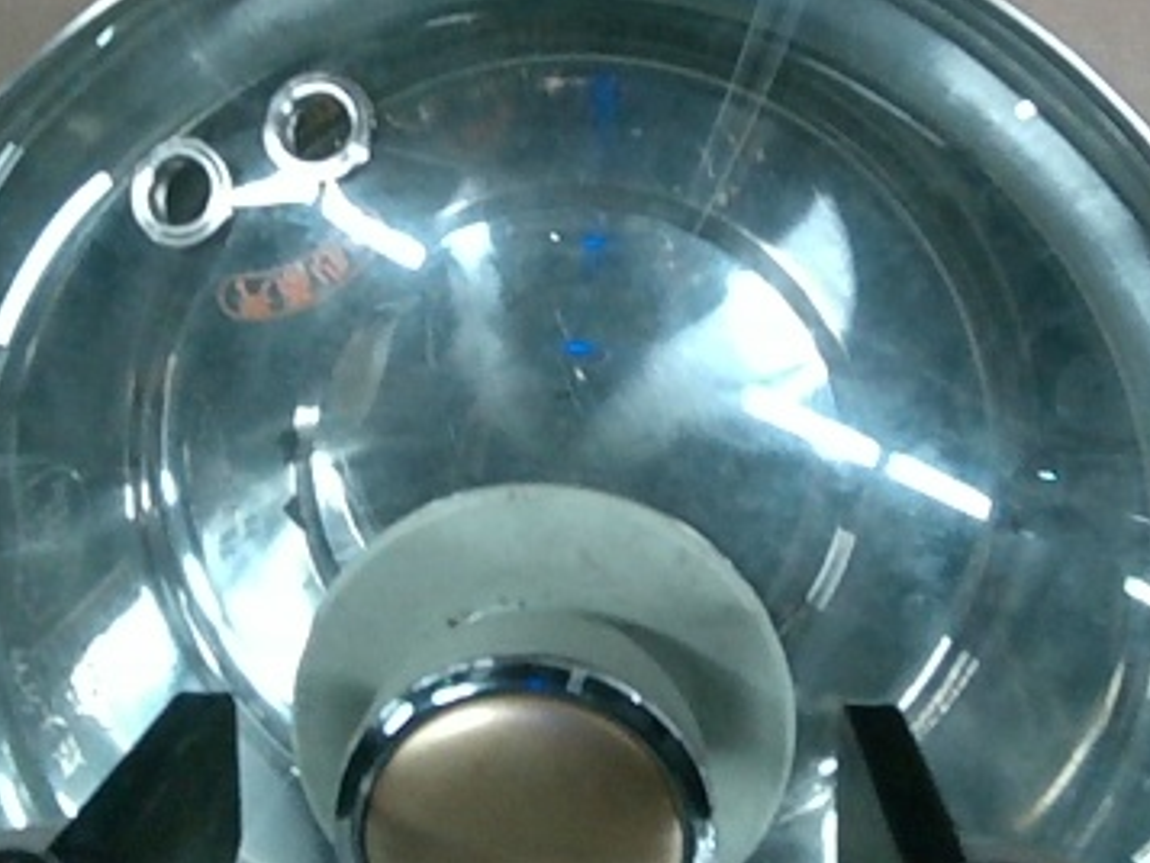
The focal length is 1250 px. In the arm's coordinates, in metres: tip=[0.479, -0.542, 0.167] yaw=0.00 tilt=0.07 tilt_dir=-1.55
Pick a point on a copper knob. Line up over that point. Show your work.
Copper knob: at (533, 832)
Spot straight below the gripper: (537, 788)
Error right in the picture ≈ 0.001 m
Error up in the picture ≈ 0.005 m (measured in the arm's xy plane; from this camera angle, the point appears below the landing spot)
Picture right, in the arm's axes = (cos(yaw), sin(yaw)) = (cos(0.00), sin(0.00)) = (1.000, 0.000)
Picture up, in the arm's axes = (-sin(yaw), cos(yaw)) = (0.000, 1.000)
Move = error right × picture right + error up × picture up = 0.001 × (1.000, 0.000) + 0.005 × (0.000, 1.000) = (0.001, 0.005) m
New position = tip + move = (0.479, -0.542) + (0.001, 0.005) = (0.480, -0.537) m
Distance to move = √(0.001² + 0.005²) = 0.005 m
Already lined up (within 0.02 m)? 0.005 < 0.02, so yes
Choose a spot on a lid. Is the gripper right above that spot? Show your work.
Lid: at (607, 272)
Spot straight below the gripper: (537, 788)
Error right in the picture ≈ 0.010 m
Error up in the picture ≈ 0.057 m
Picture right, in the arm's axes = (cos(yaw), sin(yaw)) = (cos(0.00), sin(0.00)) = (1.000, 0.000)
Picture up, in the arm's axes = (-sin(yaw), cos(yaw)) = (0.000, 1.000)
Move = error right × picture right + error up × picture up = 0.010 × (1.000, 0.000) + 0.057 × (0.000, 1.000) = (0.010, 0.057) m
New position = tip + move = (0.479, -0.542) + (0.010, 0.057) = (0.489, -0.485) m
Distance to move = √(0.010² + 0.057²) = 0.058 m
Lined up (within 0.02 m)? 0.058 ≥ 0.02, so no
